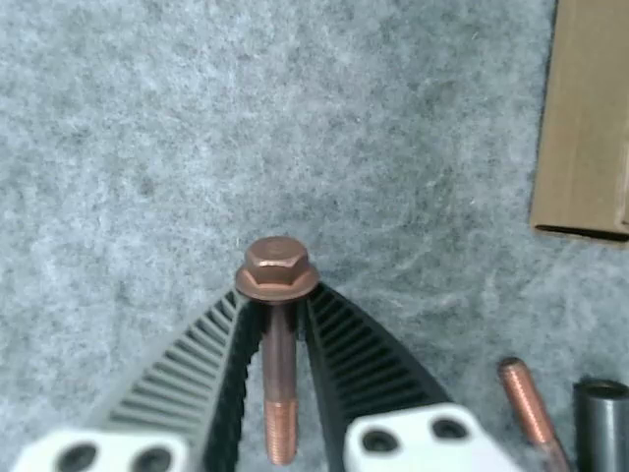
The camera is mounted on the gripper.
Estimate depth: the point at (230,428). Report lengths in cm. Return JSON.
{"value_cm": 9.0}

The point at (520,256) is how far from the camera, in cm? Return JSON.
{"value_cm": 14.4}

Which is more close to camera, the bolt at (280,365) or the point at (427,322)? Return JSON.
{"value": "bolt at (280,365)"}

